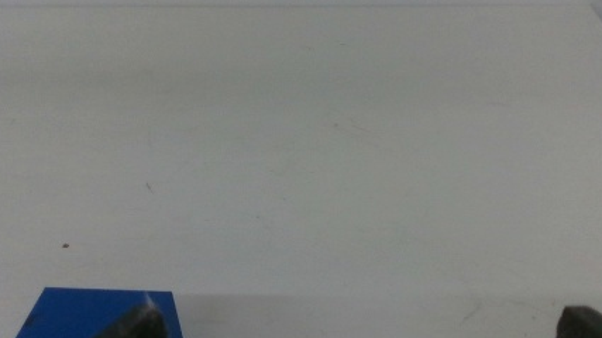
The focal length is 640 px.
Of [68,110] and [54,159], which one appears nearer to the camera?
[54,159]

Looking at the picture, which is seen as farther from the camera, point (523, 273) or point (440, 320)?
point (523, 273)

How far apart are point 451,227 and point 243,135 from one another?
0.528 ft

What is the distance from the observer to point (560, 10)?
0.608 m

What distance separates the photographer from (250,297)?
1.039 feet

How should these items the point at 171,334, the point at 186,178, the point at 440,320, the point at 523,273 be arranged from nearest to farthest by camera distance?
1. the point at 171,334
2. the point at 440,320
3. the point at 523,273
4. the point at 186,178

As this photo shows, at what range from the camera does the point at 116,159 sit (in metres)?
0.421

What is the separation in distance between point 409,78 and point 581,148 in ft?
0.478

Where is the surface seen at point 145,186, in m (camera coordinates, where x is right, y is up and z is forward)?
(-0.095, -0.011, 0.396)

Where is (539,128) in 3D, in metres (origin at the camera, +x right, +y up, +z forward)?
(0.163, 0.028, 0.432)

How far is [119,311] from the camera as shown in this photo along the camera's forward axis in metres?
0.245

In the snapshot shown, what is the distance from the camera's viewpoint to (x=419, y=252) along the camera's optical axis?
337mm

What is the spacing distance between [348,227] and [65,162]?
19.3cm

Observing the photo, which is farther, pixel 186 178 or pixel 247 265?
pixel 186 178

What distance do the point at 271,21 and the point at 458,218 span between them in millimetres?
316

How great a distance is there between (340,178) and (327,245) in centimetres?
6.3

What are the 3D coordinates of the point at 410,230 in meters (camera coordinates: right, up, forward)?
(0.061, -0.034, 0.353)

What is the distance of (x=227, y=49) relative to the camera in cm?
55.2

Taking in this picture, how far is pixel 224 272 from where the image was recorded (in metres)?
0.332

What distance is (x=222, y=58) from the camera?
53.9cm

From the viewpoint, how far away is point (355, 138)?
43.1cm

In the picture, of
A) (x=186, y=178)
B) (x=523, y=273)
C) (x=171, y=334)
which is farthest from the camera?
(x=186, y=178)

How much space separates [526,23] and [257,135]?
0.988 ft
